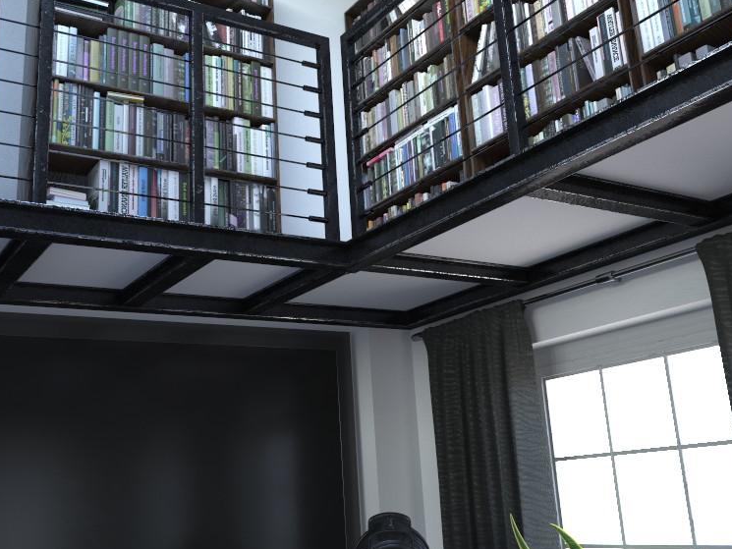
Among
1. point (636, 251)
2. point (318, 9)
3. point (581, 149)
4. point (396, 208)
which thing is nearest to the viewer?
point (581, 149)

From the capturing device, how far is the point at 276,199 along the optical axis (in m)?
3.81

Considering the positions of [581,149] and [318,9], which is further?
[318,9]

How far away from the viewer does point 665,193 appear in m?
2.76

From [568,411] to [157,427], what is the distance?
172 cm

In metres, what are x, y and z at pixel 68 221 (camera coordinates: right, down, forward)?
(-0.90, -0.16, 2.63)

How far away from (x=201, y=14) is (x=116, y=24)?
691 mm

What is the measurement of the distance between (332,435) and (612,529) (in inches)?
53.2

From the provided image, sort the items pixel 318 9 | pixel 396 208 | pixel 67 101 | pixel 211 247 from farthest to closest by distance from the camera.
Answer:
pixel 318 9
pixel 396 208
pixel 67 101
pixel 211 247

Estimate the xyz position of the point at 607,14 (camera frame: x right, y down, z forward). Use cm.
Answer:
(86, -93, 308)

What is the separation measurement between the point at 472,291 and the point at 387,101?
106 cm

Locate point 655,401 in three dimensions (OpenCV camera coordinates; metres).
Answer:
(1.09, 0.47, 3.28)

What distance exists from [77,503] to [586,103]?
97.2 inches

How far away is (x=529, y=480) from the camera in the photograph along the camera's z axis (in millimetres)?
3447

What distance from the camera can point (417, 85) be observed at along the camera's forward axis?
13.3 ft

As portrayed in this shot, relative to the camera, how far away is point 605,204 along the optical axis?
2.64 m

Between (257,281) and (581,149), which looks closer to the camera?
(581,149)

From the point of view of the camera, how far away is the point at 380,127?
4.30 meters

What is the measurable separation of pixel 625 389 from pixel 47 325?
7.59ft

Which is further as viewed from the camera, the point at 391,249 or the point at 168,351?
the point at 168,351

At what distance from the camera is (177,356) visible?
12.5 feet

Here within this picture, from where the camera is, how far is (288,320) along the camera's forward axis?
13.0 feet

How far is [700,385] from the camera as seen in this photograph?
10.2 feet
